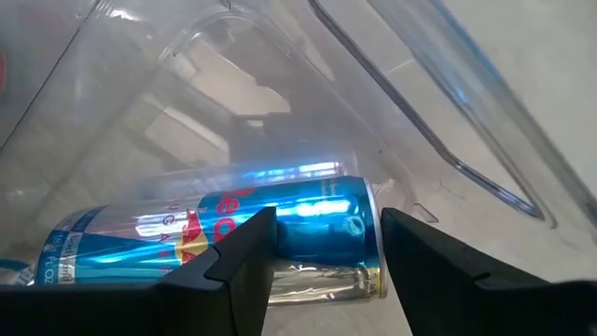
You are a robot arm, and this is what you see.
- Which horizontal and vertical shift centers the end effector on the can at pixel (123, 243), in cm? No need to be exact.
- 7 centimetres left, then 0 centimetres down
